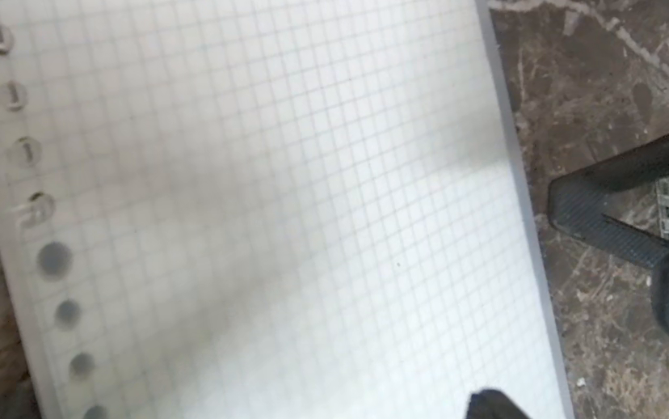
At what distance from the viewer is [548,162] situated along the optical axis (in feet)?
0.68

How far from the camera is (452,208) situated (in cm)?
17.5

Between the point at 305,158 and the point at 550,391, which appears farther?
the point at 550,391

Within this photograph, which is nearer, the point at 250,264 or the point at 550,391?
the point at 250,264

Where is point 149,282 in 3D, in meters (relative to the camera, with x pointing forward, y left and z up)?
(0.113, 0.039, -0.014)

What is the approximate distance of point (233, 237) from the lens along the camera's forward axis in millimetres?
126

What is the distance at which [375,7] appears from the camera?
0.499 ft

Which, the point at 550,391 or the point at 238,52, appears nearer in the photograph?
the point at 238,52

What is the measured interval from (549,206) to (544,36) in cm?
5.8

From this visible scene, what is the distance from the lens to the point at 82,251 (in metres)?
0.10

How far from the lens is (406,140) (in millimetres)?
162

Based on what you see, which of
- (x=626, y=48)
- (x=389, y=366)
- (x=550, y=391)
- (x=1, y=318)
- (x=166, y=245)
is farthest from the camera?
(x=626, y=48)

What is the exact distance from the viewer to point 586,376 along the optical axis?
22.4 cm

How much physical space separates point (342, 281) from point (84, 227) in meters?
0.07

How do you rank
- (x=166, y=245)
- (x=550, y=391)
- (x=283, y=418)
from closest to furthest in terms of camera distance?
(x=166, y=245) → (x=283, y=418) → (x=550, y=391)

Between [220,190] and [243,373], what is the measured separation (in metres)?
0.04

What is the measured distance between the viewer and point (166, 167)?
11.4cm

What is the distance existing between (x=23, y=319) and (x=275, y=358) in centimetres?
5.8

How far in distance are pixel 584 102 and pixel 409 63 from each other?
0.10 m

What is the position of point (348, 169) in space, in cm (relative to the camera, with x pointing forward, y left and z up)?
(14.8, -0.3, 1.1)

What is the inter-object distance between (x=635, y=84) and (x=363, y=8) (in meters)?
0.15

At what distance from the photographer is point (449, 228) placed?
0.17 meters

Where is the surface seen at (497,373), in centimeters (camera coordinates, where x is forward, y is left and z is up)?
(19.0, -4.8, -4.5)
